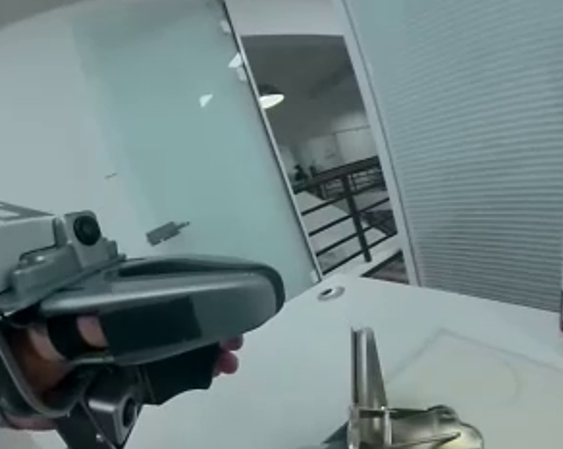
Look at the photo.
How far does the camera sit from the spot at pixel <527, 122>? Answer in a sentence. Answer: Along the camera's viewing axis, the spot at pixel <527, 122> is 663 millimeters out.
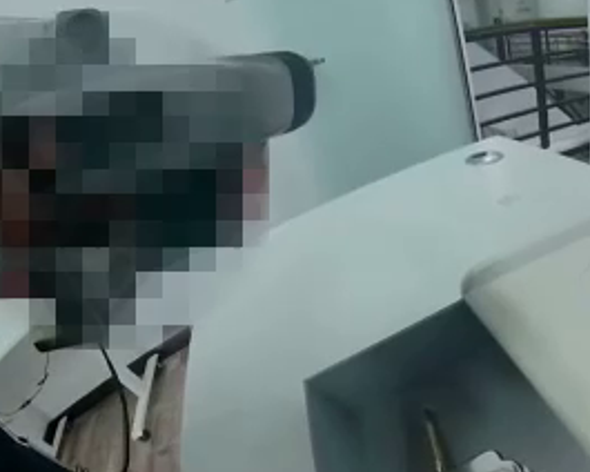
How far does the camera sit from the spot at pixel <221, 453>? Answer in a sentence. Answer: Along the camera's viewing axis, the spot at pixel <221, 453> is 271 millimeters out.
